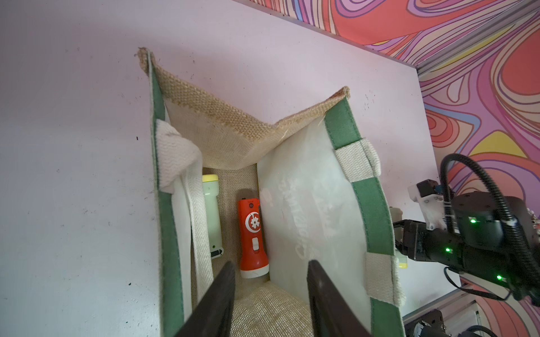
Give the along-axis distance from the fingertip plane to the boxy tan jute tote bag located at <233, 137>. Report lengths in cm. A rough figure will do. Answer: 11 cm.
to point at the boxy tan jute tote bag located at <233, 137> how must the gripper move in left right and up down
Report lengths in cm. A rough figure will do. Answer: Left 3 cm, up 3 cm.
